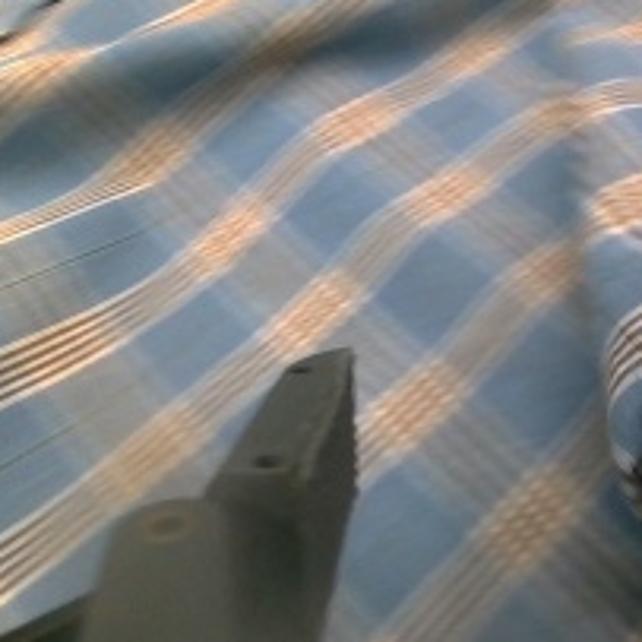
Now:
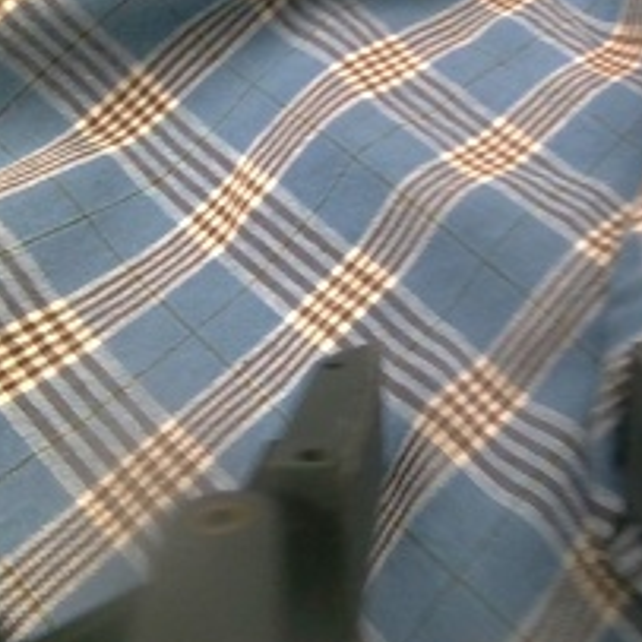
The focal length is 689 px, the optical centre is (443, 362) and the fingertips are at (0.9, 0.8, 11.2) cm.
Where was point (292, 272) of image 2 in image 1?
[283, 289]
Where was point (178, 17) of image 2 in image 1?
[175, 89]
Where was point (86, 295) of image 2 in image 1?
[102, 311]
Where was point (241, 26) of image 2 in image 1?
[229, 95]
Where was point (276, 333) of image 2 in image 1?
[268, 338]
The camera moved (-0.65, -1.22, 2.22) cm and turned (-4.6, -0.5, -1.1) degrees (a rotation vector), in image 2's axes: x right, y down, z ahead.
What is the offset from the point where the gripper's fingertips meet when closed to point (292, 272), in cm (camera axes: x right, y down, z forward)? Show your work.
In image 1: (283, 289)
Lens distortion: small
Without the rotation = (283, 289) rotated by (4.6, 0.5, 1.1) degrees = (289, 230)
Shift in y = 230 - 272 = -42 px
Pixels from centre = 230 - 362 = -132 px
Depth = (focal length × move down - pixels from centre × move ahead) / shift = (689 × (-1.22) - (-132) × 2.22) / (-42) = (-840.58 - (-293.04)) / (-42) = -547.54 / (-42) = 13.0 cm
Right of the camera = (x - centre x) × depth / focal length = (292 - 443) × 13.0 / 689 = -2.8 cm
Down from the camera = (y - centre y) × depth / focal length = (272 - 362) × 13.0 / 689 = -1.7 cm
Offset = (right, down, depth) - fingertips = (-2.8, -1.7, 13.0) - (0.9, 0.8, 11.2) = (-3.7, -2.5, 1.8) cm
Between the fingers? no
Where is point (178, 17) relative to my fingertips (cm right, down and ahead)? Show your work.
In image 1: (175, 89)
Lens distortion: small
Without the rotation = (175, 89) rotated by (4.6, 0.5, 1.1) degrees = (178, 19)
Shift in y = 19 - 17 = 2 px, too small to triangulate
Depth ≈ 14.0 cm
Right of the camera = (x - centre x) × depth / focal length = (178 - 443) × 14.0 / 689 = -5.4 cm
Down from the camera = (y - centre y) × depth / focal length = (17 - 362) × 14.0 / 689 = -7.0 cm
Offset = (right, down, depth) - fingertips = (-5.4, -7.0, 14.0) - (0.9, 0.8, 11.2) = (-6.3, -7.8, 2.8) cm
Between the fingers? no
